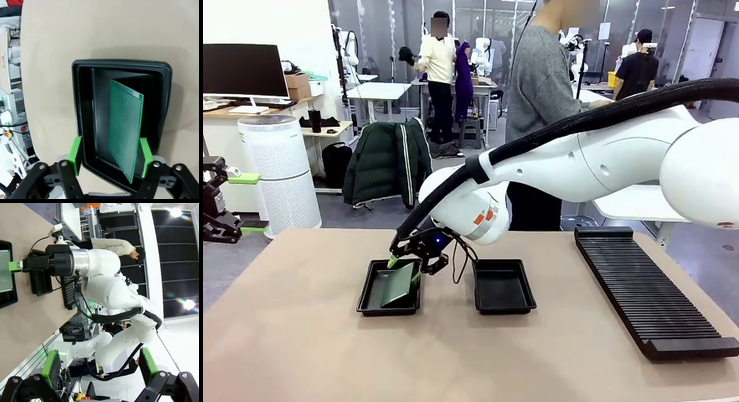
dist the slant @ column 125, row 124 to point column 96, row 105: 8 centimeters
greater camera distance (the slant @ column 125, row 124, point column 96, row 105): point column 96, row 105
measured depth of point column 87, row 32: 22 centimeters
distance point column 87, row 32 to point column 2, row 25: 308 centimeters
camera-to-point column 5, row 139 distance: 169 centimeters
